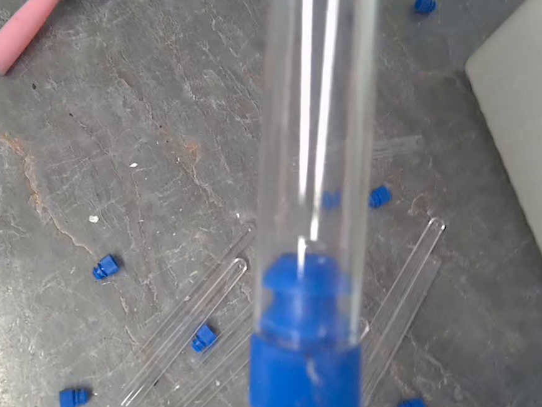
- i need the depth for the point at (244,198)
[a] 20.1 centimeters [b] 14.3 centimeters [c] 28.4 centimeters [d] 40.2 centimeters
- [d] 40.2 centimeters
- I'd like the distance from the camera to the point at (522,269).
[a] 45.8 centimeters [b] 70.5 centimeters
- [a] 45.8 centimeters
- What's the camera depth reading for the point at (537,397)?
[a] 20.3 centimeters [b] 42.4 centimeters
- [b] 42.4 centimeters
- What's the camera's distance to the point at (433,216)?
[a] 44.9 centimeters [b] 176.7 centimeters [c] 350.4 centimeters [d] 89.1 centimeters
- [a] 44.9 centimeters
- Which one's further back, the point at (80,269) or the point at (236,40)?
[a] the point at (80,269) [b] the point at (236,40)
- [b] the point at (236,40)
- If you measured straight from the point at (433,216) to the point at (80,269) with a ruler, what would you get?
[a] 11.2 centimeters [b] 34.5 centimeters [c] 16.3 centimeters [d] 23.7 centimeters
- [b] 34.5 centimeters
